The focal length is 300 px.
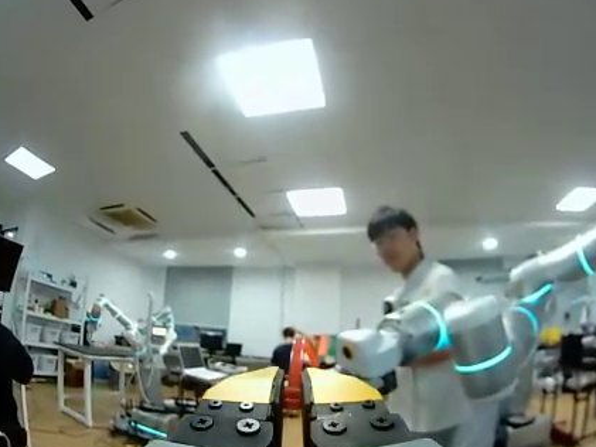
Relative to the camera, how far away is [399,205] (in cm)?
344.5

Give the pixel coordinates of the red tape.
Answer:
(295,385)

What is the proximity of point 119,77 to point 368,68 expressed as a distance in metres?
1.69

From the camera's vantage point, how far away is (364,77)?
5.808 feet

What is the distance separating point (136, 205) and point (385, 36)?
3.44m

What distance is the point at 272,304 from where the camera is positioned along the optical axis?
5.30 m

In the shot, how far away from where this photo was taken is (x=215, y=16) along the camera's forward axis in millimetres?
1329

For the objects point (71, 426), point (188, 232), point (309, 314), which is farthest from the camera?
point (309, 314)

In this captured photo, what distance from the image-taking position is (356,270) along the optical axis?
5182 mm

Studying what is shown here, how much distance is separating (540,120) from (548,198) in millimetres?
1775

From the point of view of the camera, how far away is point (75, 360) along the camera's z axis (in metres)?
3.25

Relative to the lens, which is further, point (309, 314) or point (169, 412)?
point (309, 314)

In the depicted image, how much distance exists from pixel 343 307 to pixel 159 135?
158.03 inches

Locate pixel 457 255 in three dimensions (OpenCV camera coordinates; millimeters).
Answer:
(2865, 538, 4819)

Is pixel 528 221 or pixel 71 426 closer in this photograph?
pixel 71 426

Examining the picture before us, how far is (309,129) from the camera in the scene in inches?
90.62

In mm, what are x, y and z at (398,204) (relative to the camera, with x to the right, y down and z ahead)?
(1190, -235, 3423)

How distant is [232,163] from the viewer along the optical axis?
8.989ft
